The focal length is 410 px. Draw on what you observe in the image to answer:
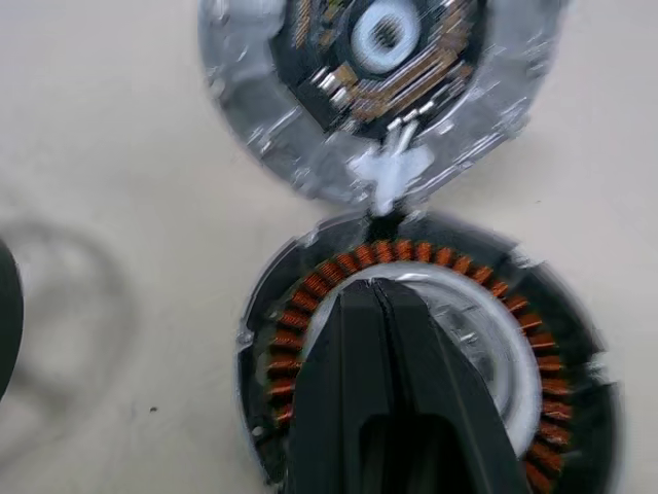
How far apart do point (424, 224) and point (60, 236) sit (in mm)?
121

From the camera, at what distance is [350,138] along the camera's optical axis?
114 mm

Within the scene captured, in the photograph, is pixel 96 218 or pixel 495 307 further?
pixel 96 218

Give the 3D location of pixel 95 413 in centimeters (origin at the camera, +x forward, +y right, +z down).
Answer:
(10.9, -6.2, 4.5)

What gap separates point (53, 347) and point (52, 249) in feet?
0.12

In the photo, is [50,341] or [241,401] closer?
[241,401]

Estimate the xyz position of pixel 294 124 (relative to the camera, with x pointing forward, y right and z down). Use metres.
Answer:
(0.109, -0.008, -0.033)

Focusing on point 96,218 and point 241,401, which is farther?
point 96,218

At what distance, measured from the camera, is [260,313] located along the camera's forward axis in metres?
0.10

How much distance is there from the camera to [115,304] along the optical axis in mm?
126

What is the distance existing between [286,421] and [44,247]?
4.06 inches

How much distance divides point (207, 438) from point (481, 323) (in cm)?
7.9

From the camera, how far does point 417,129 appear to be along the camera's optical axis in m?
0.12

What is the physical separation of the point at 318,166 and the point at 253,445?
73mm

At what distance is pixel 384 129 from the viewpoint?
11.5 cm

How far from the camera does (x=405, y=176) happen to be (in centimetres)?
11.8

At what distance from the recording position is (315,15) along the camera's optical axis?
101 mm

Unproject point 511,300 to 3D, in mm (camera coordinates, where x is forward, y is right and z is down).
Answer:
(112, 52, 15)

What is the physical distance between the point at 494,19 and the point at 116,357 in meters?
0.14

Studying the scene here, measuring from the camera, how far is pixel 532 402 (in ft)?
0.32

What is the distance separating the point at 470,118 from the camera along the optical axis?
0.377ft
